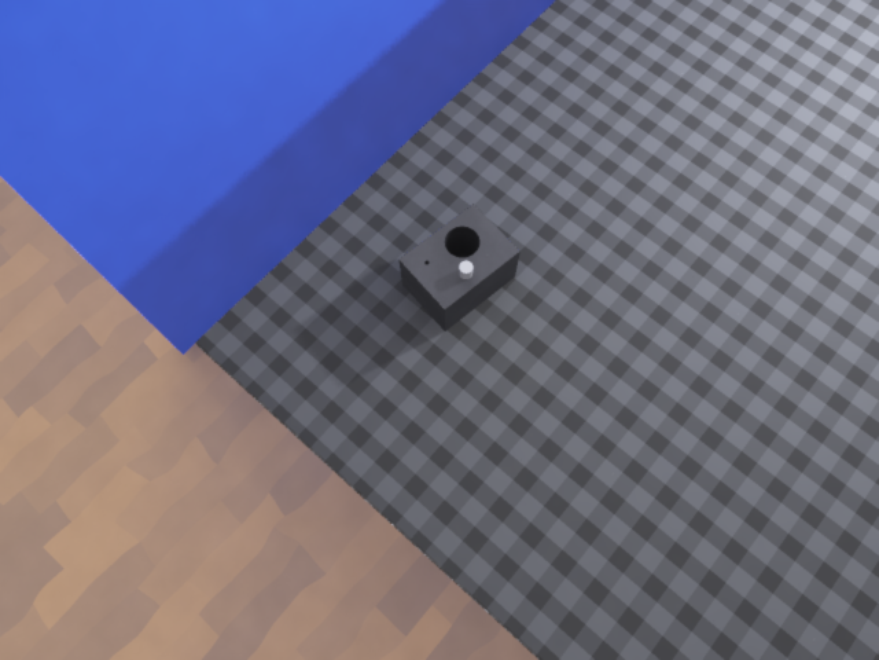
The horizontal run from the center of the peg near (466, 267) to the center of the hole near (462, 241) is 3.7 cm.
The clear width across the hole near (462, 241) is 3.7 cm.
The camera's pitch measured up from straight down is 21 deg.
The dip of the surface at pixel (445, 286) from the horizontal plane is 0 deg.
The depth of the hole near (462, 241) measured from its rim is 6.0 cm.
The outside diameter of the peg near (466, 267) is 1.4 cm.
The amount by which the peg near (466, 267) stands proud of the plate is 1.4 cm.
